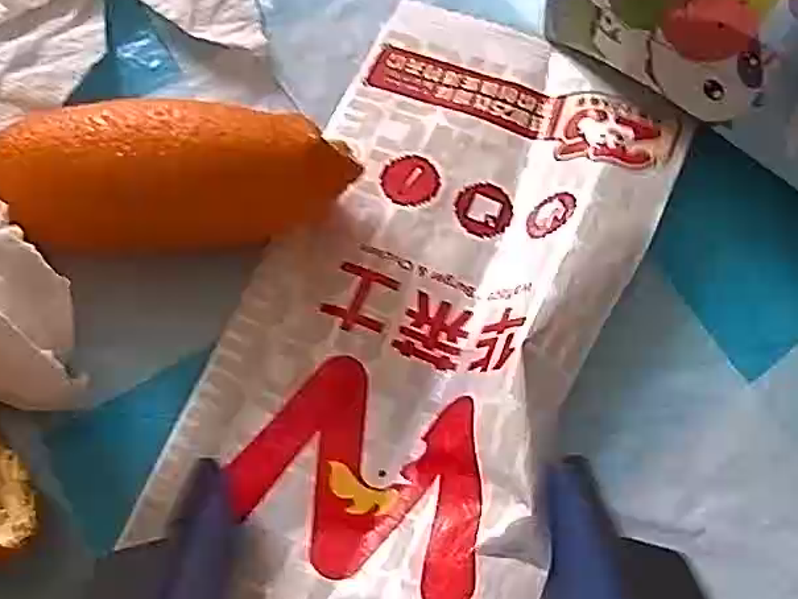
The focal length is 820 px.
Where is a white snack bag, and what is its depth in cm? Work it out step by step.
Location: (377, 397)
Edges: (213, 354), (537, 472)
Apparent span = sqrt((537 - 213)**2 + (472 - 354)**2) = 345 px
True span ~ 5.7 cm
Depth = focal length * true span / apparent span = 820 * 5.7 / 345 = 13.5 cm
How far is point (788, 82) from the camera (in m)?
0.125
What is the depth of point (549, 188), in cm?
14.3
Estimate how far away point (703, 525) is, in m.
0.122
